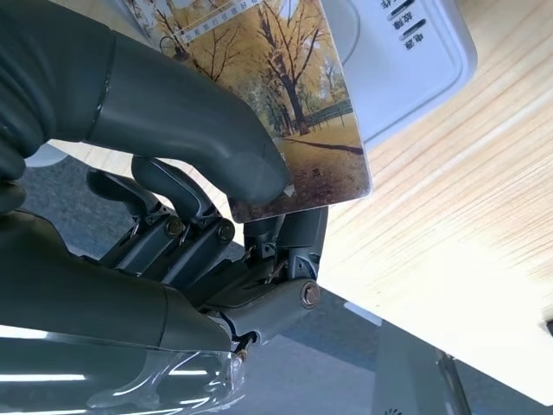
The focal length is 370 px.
Compute the depth of the point at <109, 239> in camera coordinates.
[a] 632 millimeters
[b] 2420 millimeters
[c] 1237 millimeters
c

closest to cam between the point at <486, 223> and the point at <551, 110>?
[a] the point at <551, 110>
[b] the point at <486, 223>
a

What distance separates the point at <458, 193> from the camera?
[a] 403 millimeters
[b] 783 millimeters
[c] 107 millimeters
[d] 207 millimeters
d

Depth of the point at <467, 111> from the viewer?
[a] 319 millimeters
[b] 174 millimeters
b

Could you tell me how far apart the point at <551, 110> and the point at <458, 193> really are?
[a] 28 millimeters
[b] 58 millimeters
b

between the point at <513, 200> and the point at <523, 60> which is further from camera
[a] the point at <523, 60>
[b] the point at <513, 200>
b

